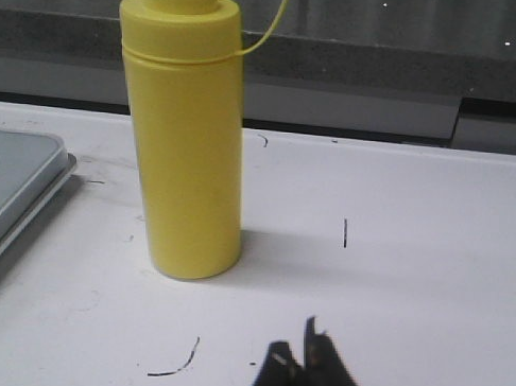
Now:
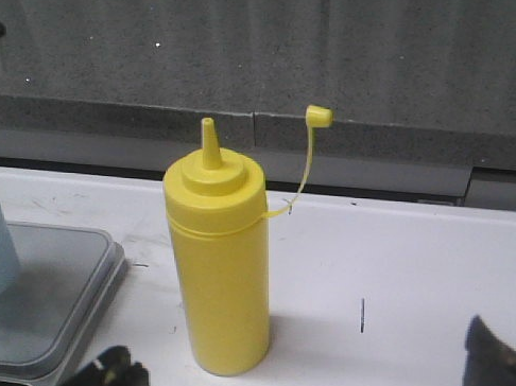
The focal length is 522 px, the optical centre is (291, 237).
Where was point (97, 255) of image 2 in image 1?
[44, 153]
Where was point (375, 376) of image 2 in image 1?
[359, 286]
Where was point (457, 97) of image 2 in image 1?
[443, 31]
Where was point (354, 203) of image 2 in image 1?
[334, 141]
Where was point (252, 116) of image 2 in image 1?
hidden
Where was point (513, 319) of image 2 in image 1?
[508, 241]
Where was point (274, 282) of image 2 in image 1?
[247, 202]
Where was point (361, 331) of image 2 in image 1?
[344, 246]
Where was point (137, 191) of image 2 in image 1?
[98, 121]
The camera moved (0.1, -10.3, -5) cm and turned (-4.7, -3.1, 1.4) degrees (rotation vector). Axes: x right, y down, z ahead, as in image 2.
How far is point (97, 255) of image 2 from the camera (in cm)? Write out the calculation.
In image 1: (44, 153)
Lens distortion: small
With the camera's turn undone = (44, 153) rotated by (4.7, 3.1, -1.4) degrees = (72, 117)
Parallax in y = 117 - 255 = -138 px
Pixels from centre = 117 - 237 = -120 px
Depth = (focal length × move down - pixels from centre × move ahead) / parallax = (522 × (-10.3) - (-120) × (-5)) / (-138) = (-5376.6 - 600) / (-138) = -5976.6 / (-138) = 43.3 cm
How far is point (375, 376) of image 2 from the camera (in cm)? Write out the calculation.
In image 1: (359, 286)
Lens distortion: small
With the camera's turn undone = (359, 286) rotated by (4.7, 3.1, -1.4) degrees = (388, 241)
Parallax in y = 241 - 376 = -135 px
Pixels from centre = 241 - 237 = 4 px
Depth = (focal length × move down - pixels from centre × move ahead) / parallax = (522 × (-10.3) - 4 × (-5)) / (-135) = (-5376.6 - (-20)) / (-135) = -5356.6 / (-135) = 39.7 cm
